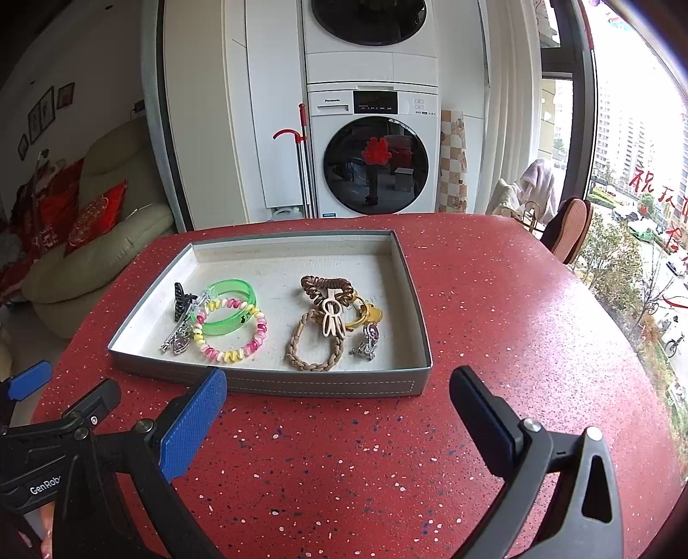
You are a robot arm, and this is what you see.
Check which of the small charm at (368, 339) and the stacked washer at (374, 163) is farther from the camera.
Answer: the stacked washer
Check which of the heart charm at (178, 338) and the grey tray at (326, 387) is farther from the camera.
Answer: the heart charm
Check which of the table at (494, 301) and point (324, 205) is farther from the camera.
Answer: point (324, 205)
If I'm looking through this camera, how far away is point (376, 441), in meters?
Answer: 0.160 meters
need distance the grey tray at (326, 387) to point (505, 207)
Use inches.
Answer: 32.0 inches
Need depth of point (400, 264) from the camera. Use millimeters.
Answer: 282 millimeters
